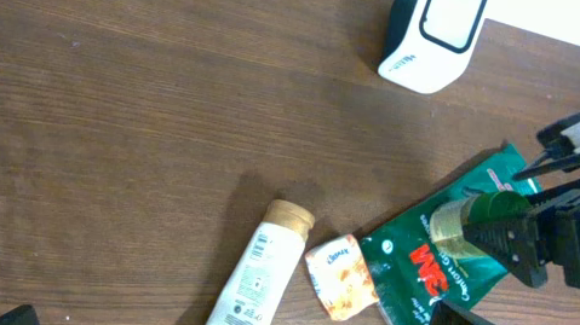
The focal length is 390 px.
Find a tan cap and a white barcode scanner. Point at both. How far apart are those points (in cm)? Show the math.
Tan cap: at (288, 215), depth ≈ 37.0 cm
White barcode scanner: at (436, 13), depth ≈ 43.2 cm
Gap across the image ≈ 27.9 cm
Depth gap = 43.2 − 37.0 = 6.2 cm
Distance = √(gap across the image² + depth gap²) = √(27.9² + 6.2²) = 28.6 cm
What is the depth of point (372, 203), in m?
0.454
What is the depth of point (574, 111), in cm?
59.7
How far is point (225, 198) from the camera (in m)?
0.400
